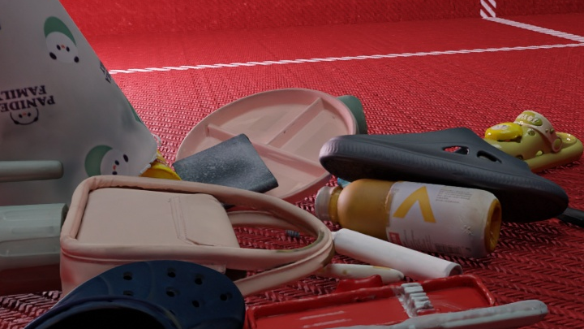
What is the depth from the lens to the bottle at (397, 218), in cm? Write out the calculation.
Edges: (314, 205), (501, 227)
Physical size parallel to the image plane: about 19.0 cm
Apparent size = sqrt((501 - 314)^2 + (227 - 205)^2) = 188 px
Focal length: about 740 px
Depth = focal length * physical size / apparent size = 740 * 19.0 / 188 = 74.8 cm
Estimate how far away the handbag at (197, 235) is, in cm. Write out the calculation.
Edges: (60, 235), (332, 237)
Physical size parallel to the image plane: about 24.3 cm
Apparent size = sqrt((332 - 60)^2 + (237 - 235)^2) = 272 px
Depth = focal length * physical size / apparent size = 740 * 24.3 / 272 = 66.1 cm
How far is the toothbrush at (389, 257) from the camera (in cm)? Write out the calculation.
Edges: (332, 233), (459, 274)
Physical size parallel to the image plane: about 13.1 cm
Apparent size = sqrt((459 - 332)^2 + (274 - 233)^2) = 133 px
Depth = focal length * physical size / apparent size = 740 * 13.1 / 133 = 72.9 cm
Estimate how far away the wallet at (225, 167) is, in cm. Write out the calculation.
Edges: (172, 166), (267, 166)
Physical size parallel to the image plane: about 11.1 cm
Apparent size = 267 - 172 = 95 px
Depth = focal length * physical size / apparent size = 740 * 11.1 / 95 = 86.5 cm
